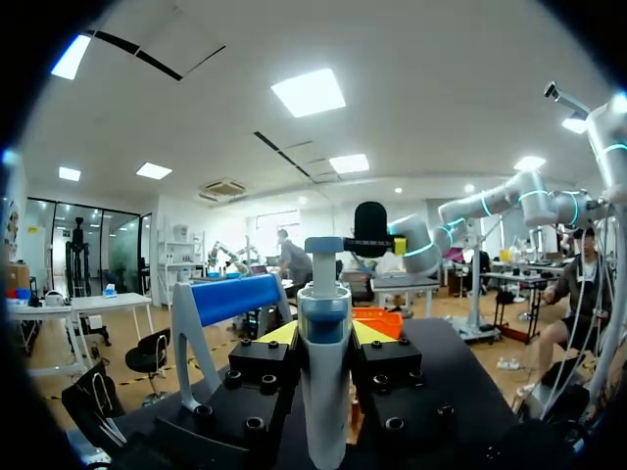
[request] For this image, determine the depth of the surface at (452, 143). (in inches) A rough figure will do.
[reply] 97 in, roughly.
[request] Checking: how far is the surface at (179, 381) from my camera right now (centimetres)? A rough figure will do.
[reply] It's 25 cm away.
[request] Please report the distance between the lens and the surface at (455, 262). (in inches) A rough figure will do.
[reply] About 177 in from the camera.
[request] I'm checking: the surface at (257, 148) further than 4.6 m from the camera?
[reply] Nope.
